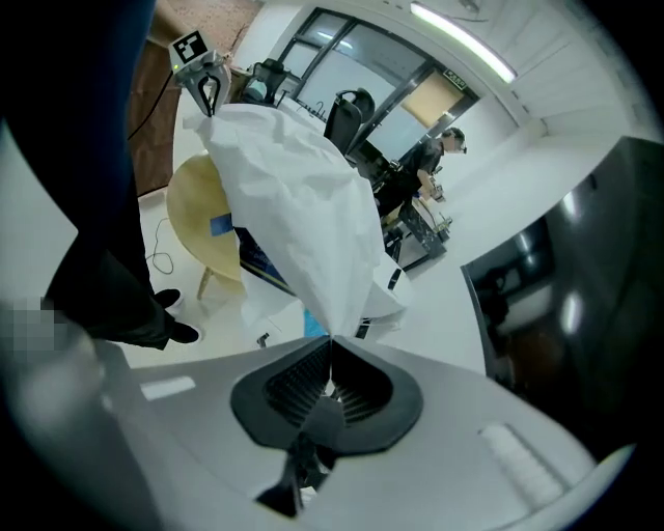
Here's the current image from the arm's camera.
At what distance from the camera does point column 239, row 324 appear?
0.80 meters

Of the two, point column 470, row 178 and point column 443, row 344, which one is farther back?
point column 470, row 178

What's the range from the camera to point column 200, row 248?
0.27 meters

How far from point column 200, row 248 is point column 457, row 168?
2.54 meters

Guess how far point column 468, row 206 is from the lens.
1.32 meters

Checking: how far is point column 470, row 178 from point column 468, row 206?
0.55 meters

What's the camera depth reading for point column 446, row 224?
1.34 meters

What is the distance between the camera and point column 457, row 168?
1.54 meters

